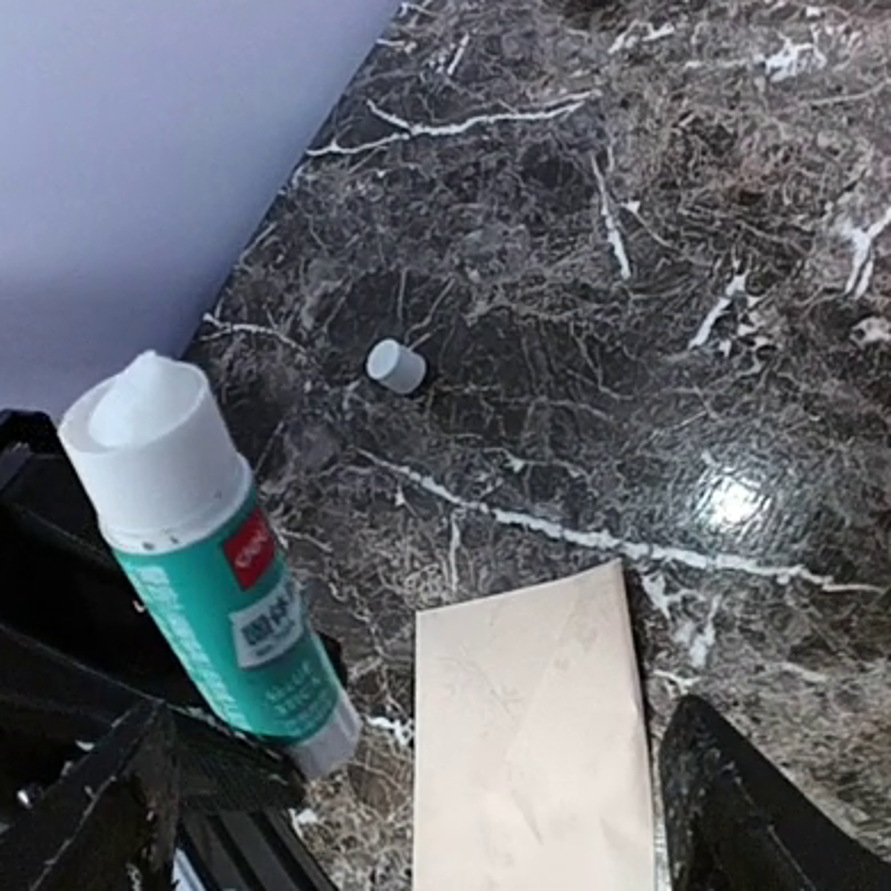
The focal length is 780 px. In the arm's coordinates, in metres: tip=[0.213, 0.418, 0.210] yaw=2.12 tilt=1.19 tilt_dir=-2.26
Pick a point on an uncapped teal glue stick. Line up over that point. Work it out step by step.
Uncapped teal glue stick: pixel (199, 560)
Going straight down, the gripper lands at: (791, 763)
Offset right in the picture ≈ -0.016 m
Offset up in the picture ≈ 0.022 m
Picture right, in the arm's axes = (cos(yaw), sin(yaw)) = (cos(2.12), sin(2.12)) = (-0.522, 0.853)
Picture up, in the arm's axes = (-sin(yaw), cos(yaw)) = (-0.853, -0.522)
Move = offset right × picture right + offset up × picture up = -0.016 × (-0.522, 0.853) + 0.022 × (-0.853, -0.522) = (-0.010, -0.025) m
Goal = tip + move = (0.213, 0.418) + (-0.010, -0.025) = (0.203, 0.393) m
Length of the move = √((-0.010)² + (-0.025)²) = 0.027 m
Lined up before the move (within 0.02 m)? 0.027 ≥ 0.02, so no
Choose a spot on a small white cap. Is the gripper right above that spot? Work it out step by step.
Small white cap: pixel (396, 368)
Going straight down, the gripper lands at: (791, 763)
Offset right in the picture ≈ -0.159 m
Offset up in the picture ≈ 0.217 m
Picture right, in the arm's axes = (cos(yaw), sin(yaw)) = (cos(2.12), sin(2.12)) = (-0.522, 0.853)
Picture up, in the arm's axes = (-sin(yaw), cos(yaw)) = (-0.853, -0.522)
Move = offset right × picture right + offset up × picture up = -0.159 × (-0.522, 0.853) + 0.217 × (-0.853, -0.522) = (-0.102, -0.249) m
Goal = tip + move = (0.213, 0.418) + (-0.102, -0.249) = (0.111, 0.169) m
Length of the move = √((-0.102)² + (-0.249)²) = 0.269 m
Lined up (within 0.02 m)? 0.269 ≥ 0.02, so no
